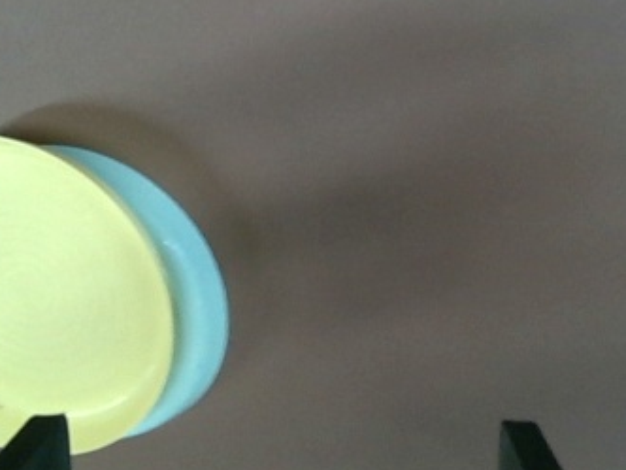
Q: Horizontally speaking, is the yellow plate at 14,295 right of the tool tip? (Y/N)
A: N
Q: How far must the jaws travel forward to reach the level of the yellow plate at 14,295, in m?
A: 0.233
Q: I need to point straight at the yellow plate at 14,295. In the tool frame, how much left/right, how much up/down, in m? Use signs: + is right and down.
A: [-0.165, 0.038]
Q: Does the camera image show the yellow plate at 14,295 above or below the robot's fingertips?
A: above
